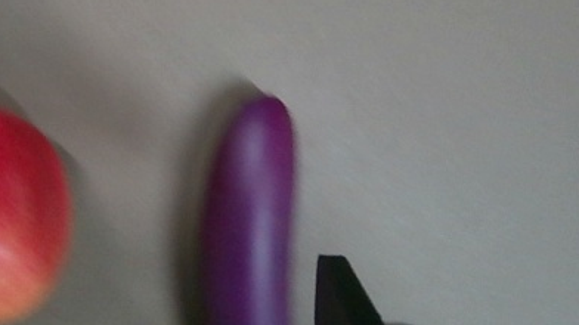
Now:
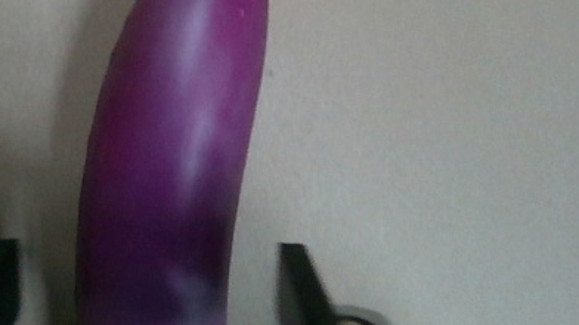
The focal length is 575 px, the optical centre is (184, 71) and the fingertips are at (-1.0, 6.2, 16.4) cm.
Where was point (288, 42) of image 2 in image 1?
[315, 145]
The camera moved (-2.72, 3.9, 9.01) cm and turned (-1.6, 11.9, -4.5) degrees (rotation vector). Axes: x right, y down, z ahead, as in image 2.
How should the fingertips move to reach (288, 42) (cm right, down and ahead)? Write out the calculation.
In image 1: (315, 145)
Lens distortion: small
Without the rotation = (315, 145) rotated by (1.6, -11.9, 4.5) degrees = (188, 132)
Disparity in x = 188 - 288 = -100 px
Pixels from centre = 188 - 184 = 4 px
Depth = (focal length * move right - pixels from centre * move ahead) / disparity = (575 * (-2.72) - 4 * 9.01) / (-100) = (-1564 - 36.04) / (-100) = -1600.04 / (-100) = 16.0 cm
Right of the camera = (x - centre x) * depth / focal length = (288 - 184) * 16.0 / 575 = 2.9 cm
Down from the camera = (y - centre y) * depth / focal length = (42 - 71) * 16.0 / 575 = -0.8 cm
From the fingertips = (right, down, depth) - fingertips = (2.9, -0.8, 16.0) - (-1.0, 6.2, 16.4) = (3.9, -7.0, -0.4) cm
Would closing now pinch that exact spot? no
